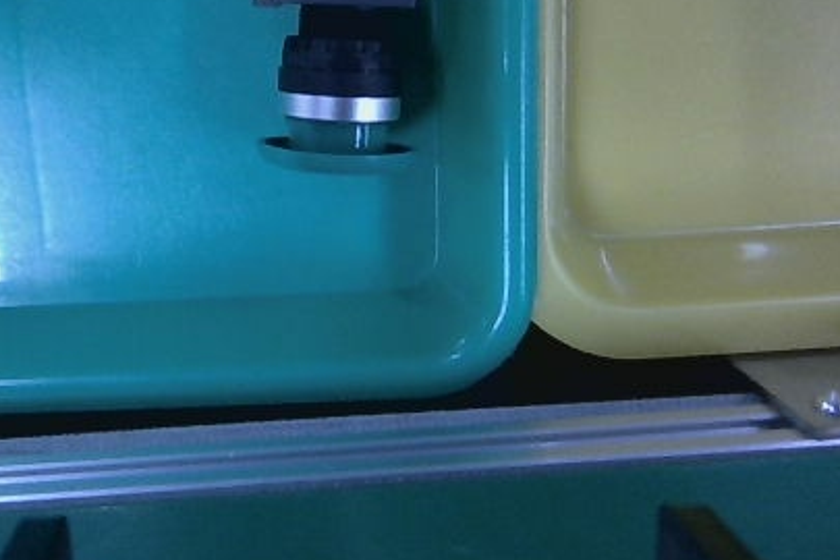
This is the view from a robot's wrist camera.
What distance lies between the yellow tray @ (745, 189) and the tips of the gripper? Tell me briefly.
My estimate: 16.1 centimetres.
